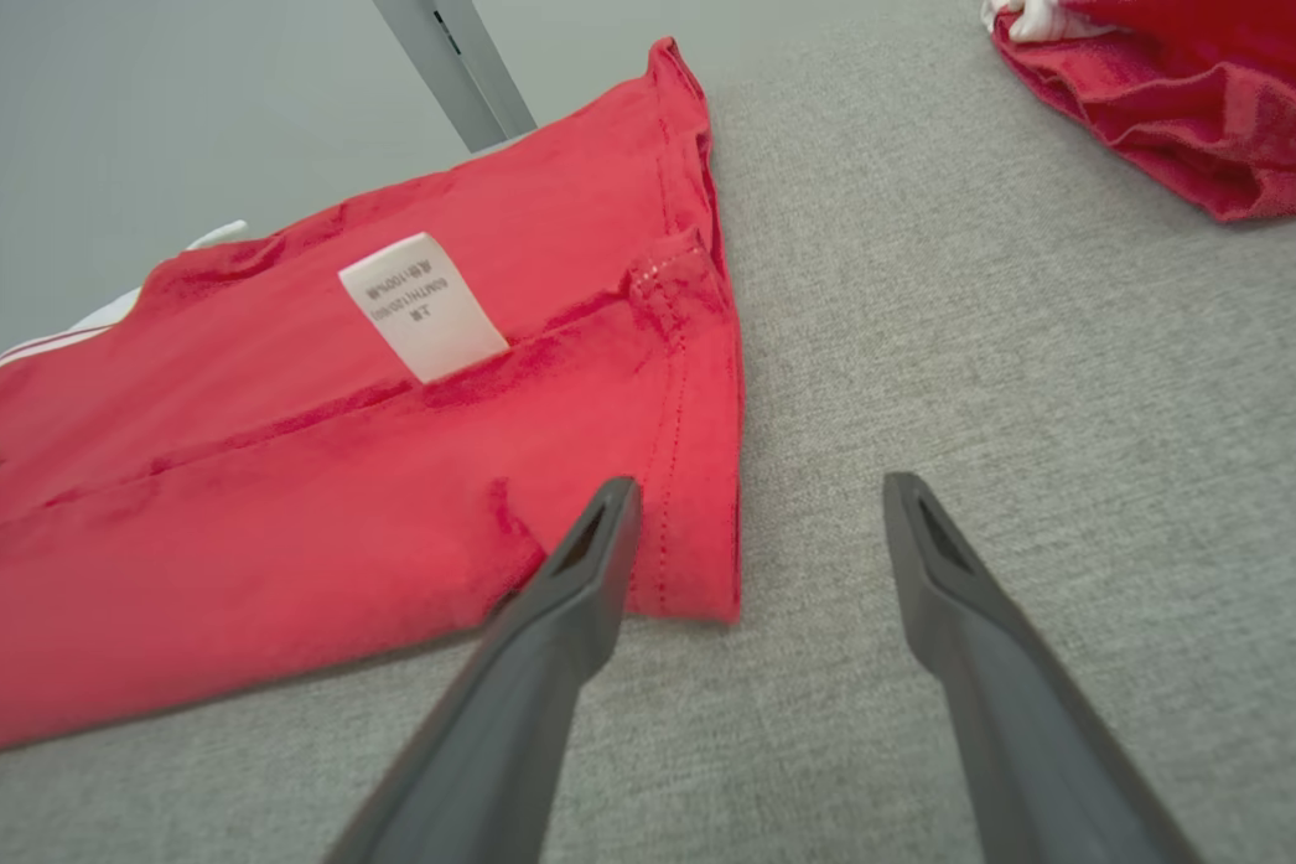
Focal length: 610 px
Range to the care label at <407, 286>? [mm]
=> 142 mm
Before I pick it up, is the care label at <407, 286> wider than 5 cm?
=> No
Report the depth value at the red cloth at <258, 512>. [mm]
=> 165 mm
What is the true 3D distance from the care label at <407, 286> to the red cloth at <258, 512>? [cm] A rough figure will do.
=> 8 cm
